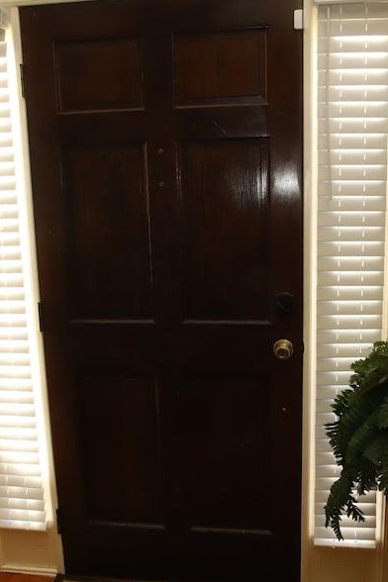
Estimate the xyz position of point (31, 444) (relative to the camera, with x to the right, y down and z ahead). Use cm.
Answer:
(-67, 63, 264)

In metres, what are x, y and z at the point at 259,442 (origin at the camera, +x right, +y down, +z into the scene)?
(0.26, 0.59, 2.47)

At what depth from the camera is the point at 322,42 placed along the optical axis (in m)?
2.25

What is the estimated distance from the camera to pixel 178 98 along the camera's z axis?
2406 mm

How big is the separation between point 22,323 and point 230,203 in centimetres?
95

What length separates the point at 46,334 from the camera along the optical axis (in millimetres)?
2587

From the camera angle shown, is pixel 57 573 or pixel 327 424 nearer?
pixel 327 424

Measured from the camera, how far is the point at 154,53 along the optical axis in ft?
7.85

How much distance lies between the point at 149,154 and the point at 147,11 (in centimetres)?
48

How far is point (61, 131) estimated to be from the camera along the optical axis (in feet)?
8.17

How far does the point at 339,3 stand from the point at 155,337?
1.32m

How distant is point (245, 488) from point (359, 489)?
66cm

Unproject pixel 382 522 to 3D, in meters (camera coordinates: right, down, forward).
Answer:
(0.71, 0.87, 2.36)

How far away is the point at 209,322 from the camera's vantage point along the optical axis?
245cm

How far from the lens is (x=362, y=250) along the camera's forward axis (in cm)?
230

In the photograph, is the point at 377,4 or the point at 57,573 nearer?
the point at 377,4

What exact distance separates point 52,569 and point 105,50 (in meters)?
2.09

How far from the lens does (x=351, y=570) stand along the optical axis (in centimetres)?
244

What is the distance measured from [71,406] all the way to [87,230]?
70 cm

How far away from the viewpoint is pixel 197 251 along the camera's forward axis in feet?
7.99
